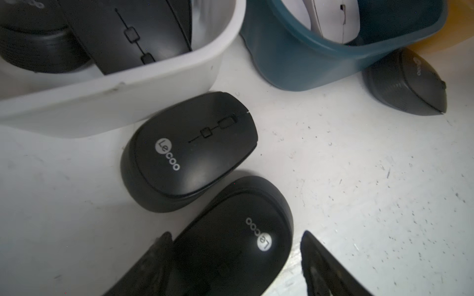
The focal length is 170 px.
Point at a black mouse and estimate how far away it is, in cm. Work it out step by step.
Location: (198, 139)
Edge pixels: (129, 192), (242, 104)
Apparent size = sqrt((242 - 129)**2 + (192 - 104)**2) = 143 px
Actual size ~ 9.4 cm
Depth = focal length * actual size / apparent size = 170 * 9.4 / 143 = 11.2 cm
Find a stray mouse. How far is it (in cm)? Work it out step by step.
Location: (232, 248)
Edge pixels: (178, 235), (292, 235)
Apparent size = 292 - 178 = 114 px
Actual size ~ 6.9 cm
Depth = focal length * actual size / apparent size = 170 * 6.9 / 114 = 10.3 cm
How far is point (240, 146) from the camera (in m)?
0.116
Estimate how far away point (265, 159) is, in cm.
14.3
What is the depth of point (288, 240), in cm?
10.3
